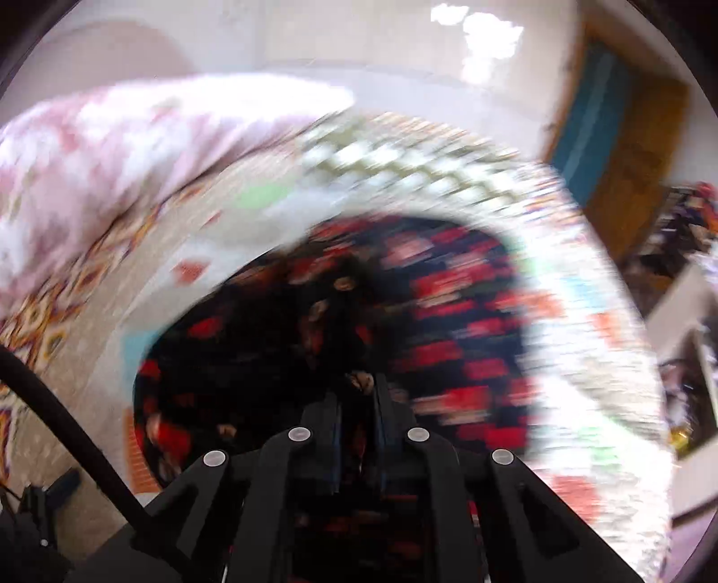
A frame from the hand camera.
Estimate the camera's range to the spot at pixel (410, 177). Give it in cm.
The depth is 45.8 cm.
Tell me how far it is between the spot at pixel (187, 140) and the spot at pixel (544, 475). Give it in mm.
Straight line: 663 mm.
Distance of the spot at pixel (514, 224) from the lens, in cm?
Around 43.2 cm.
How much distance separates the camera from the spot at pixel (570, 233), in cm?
About 46.0 cm from the camera.
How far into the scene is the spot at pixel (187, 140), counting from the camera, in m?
Around 0.359 m.
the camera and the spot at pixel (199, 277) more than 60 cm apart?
no
